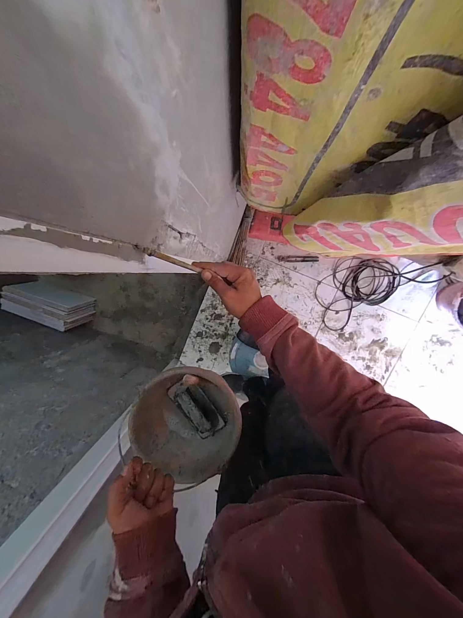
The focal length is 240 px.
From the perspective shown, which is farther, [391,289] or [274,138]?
[391,289]

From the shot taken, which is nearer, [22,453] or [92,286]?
[22,453]

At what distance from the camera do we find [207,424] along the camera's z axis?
0.571 metres

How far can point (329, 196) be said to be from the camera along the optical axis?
1.650 ft

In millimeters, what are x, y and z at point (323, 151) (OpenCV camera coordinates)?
(158, -271, 409)

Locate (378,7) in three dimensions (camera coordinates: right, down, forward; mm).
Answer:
(135, -277, 218)

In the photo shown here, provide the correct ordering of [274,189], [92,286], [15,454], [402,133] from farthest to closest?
[92,286] → [15,454] → [274,189] → [402,133]

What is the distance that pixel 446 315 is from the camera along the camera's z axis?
4.277 feet

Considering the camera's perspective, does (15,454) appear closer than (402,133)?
No

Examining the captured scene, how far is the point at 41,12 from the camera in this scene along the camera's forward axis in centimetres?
12.1

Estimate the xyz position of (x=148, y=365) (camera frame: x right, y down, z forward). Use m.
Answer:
(-0.496, 0.337, 1.422)

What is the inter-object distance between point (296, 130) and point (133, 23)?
28.1 cm

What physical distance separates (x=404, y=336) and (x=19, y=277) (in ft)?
7.567

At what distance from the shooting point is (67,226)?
19.0 cm

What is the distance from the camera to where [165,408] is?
61.1 centimetres

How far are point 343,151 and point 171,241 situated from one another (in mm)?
332

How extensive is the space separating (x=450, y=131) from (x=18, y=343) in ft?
5.247

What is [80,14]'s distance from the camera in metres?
0.137

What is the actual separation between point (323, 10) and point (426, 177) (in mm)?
238

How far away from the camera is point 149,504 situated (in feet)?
1.054

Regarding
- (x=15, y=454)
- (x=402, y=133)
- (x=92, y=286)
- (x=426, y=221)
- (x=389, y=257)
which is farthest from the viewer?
(x=92, y=286)

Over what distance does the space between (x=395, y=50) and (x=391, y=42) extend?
11 millimetres

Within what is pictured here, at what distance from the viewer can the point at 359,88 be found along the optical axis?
295mm
